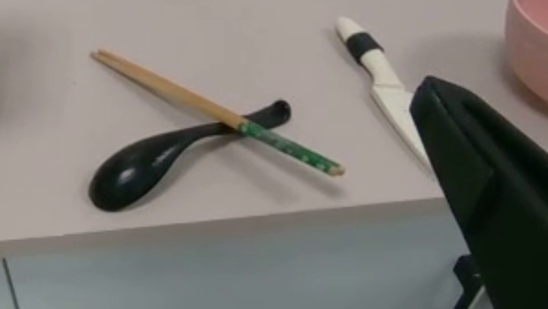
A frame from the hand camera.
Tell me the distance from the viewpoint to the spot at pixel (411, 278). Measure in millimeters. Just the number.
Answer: 499
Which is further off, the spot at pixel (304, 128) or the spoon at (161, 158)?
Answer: spot at pixel (304, 128)
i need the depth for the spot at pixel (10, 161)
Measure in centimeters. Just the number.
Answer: 38.0
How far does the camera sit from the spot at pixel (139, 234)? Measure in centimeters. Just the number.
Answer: 35.8
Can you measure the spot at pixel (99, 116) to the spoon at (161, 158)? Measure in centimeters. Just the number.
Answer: 8.6
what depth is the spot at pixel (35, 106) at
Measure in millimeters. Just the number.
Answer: 424
